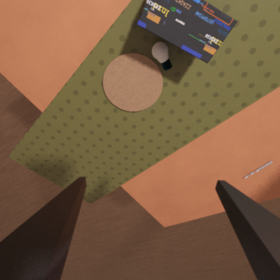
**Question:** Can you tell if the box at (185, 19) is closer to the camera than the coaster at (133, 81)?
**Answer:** Yes.

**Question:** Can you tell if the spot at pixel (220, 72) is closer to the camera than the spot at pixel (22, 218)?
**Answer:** Yes.

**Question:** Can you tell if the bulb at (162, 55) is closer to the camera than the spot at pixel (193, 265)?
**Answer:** Yes.

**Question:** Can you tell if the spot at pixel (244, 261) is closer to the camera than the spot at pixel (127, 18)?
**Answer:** No.

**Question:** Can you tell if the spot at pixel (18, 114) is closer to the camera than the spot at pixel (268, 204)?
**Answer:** Yes.

